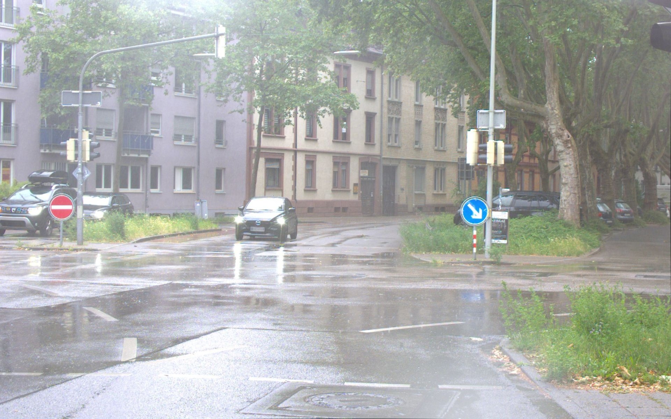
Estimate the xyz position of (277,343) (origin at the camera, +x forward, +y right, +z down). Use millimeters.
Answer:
(11281, -524, 1289)

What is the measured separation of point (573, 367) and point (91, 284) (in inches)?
869

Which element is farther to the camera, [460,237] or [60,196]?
[460,237]

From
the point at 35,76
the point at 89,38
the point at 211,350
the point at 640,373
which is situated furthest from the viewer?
the point at 35,76

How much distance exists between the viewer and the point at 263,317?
13.2 m

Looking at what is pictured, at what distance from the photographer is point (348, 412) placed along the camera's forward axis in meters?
8.03

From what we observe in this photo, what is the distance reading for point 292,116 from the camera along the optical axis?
250ft

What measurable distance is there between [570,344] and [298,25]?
54.1 meters

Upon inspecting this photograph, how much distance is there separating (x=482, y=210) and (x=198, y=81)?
98.8 ft

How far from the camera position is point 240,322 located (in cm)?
1271

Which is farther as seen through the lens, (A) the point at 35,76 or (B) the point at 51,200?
(A) the point at 35,76

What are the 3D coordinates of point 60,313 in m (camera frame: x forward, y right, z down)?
(29.84, -6.78, 2.67)

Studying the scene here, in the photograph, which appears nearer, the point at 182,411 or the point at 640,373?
the point at 182,411

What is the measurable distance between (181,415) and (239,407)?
1.86 ft

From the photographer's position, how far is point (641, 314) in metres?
11.9

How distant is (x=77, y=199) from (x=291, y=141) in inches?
1817

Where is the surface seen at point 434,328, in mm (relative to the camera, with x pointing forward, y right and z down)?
(27589, 2328, 2815)

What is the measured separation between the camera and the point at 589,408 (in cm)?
856

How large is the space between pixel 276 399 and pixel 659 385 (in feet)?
9.72

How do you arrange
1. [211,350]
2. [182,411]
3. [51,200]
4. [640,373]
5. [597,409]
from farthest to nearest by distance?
[51,200] > [211,350] > [640,373] > [597,409] > [182,411]

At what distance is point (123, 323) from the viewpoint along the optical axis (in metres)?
30.1

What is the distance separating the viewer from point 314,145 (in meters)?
78.5

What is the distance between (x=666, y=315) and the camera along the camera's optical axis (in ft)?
38.0
